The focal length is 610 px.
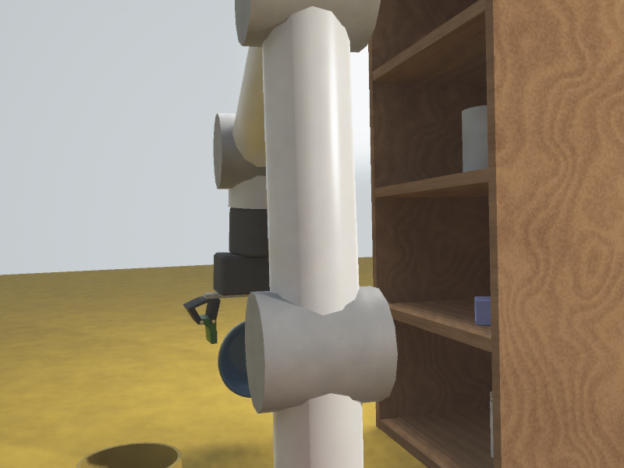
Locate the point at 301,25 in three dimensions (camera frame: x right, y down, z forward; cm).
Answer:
(-0.8, -16.0, 46.8)

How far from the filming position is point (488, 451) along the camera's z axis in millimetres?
717

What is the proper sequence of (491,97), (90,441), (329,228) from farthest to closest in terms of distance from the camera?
(90,441)
(491,97)
(329,228)

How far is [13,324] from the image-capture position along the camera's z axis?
1.88 m

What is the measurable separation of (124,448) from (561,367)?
15.88 inches

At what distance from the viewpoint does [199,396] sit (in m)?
1.03

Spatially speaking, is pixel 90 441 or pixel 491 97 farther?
pixel 90 441

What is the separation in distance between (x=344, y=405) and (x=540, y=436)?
22.4 centimetres

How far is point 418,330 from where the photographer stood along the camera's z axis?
0.86m

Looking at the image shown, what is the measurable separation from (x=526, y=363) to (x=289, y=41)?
357 mm

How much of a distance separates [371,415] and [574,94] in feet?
1.77

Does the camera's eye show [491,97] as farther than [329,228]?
Yes

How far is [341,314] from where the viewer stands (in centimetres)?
46.2

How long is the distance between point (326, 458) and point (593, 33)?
18.15 inches

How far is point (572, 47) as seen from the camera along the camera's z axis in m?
0.58

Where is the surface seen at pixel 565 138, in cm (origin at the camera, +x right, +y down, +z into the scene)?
(23.8, -9.0, 57.6)

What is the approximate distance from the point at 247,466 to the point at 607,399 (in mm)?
399

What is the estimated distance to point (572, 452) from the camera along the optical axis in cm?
58.0

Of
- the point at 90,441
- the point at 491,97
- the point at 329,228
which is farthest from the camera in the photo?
the point at 90,441

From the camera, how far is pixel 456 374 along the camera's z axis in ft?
2.87

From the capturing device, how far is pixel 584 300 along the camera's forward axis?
1.913ft

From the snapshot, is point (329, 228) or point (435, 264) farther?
point (435, 264)

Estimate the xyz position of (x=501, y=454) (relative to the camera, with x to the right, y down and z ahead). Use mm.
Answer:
(173, 201, 559)
